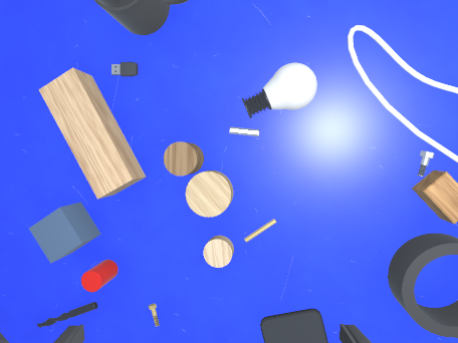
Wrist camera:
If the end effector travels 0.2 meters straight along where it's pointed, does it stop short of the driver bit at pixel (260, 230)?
Yes
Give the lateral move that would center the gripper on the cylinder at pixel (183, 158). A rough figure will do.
3 centimeters to the left
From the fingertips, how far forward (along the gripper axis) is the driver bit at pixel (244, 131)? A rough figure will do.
31 centimeters
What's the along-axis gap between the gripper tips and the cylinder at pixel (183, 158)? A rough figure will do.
28 centimeters
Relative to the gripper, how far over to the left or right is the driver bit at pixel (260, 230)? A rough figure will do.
6 centimeters to the right
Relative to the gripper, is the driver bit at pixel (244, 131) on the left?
No
